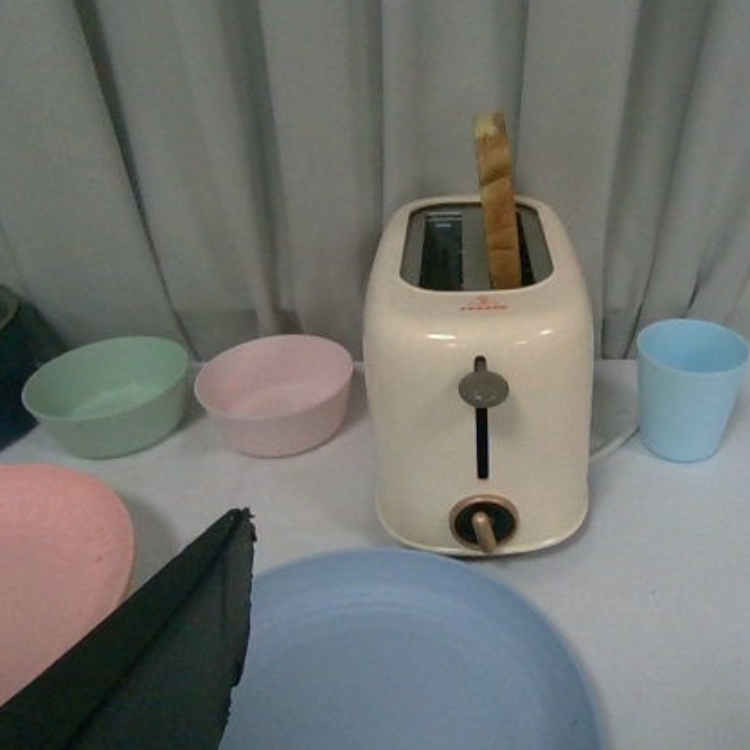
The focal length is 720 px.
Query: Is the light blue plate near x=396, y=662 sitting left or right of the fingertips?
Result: Left
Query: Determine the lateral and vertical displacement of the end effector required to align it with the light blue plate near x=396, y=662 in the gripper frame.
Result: Left 1.6 in, down 10.2 in
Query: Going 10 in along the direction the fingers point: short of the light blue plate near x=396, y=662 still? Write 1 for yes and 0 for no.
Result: 0
